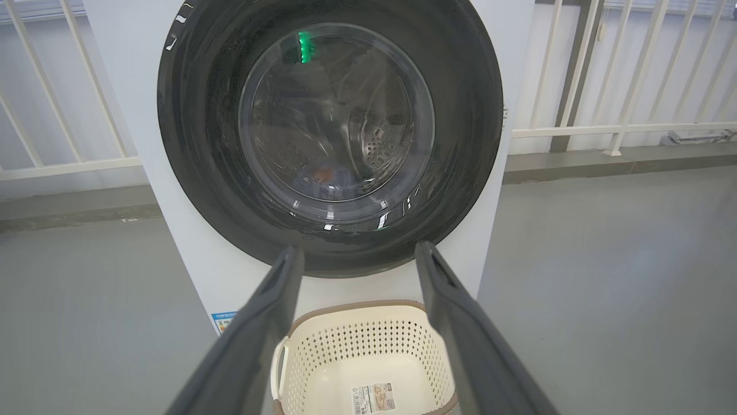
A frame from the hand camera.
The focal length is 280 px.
<question>Depth of the point at (369, 114) from the viewer?</question>
<answer>420 millimetres</answer>
<question>Camera-to-point at (130, 224) range?</question>
<answer>1055 millimetres</answer>
<question>Given the point at (138, 295) and the point at (531, 114), return the one farther from the camera.</question>
<answer>the point at (531, 114)</answer>
<question>Checking: how far is the point at (517, 65) from my camera right now?</question>
<answer>400 millimetres</answer>
